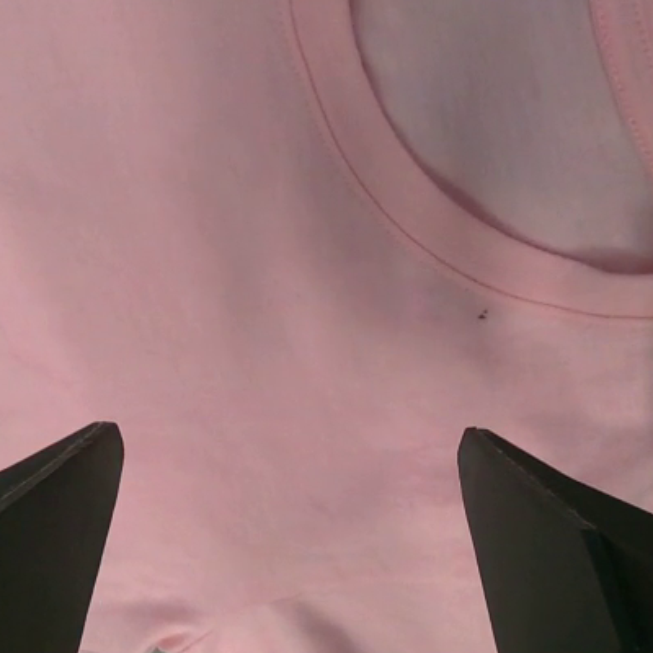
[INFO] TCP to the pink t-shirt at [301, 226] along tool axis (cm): 7
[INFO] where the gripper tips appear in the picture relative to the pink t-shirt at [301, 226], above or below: below
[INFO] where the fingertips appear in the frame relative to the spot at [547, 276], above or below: below
